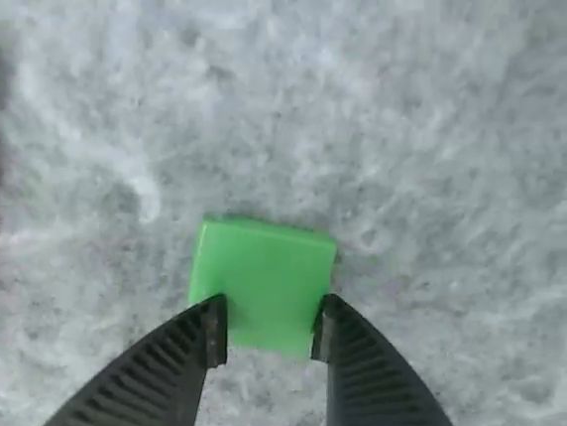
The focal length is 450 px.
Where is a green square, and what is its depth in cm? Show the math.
Pixel: (266, 272)
Edge pixels: (192, 271), (321, 297)
Size in the image = √((321 − 192)² + (297 − 271)²) = 132 px
Actual size ≈ 3.5 cm
Distance from the camera = focal length × actual size / size in the image = 450 × 3.5 / 132 = 11.9 cm
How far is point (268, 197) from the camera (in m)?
0.116
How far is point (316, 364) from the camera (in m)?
0.134
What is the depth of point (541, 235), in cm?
12.2
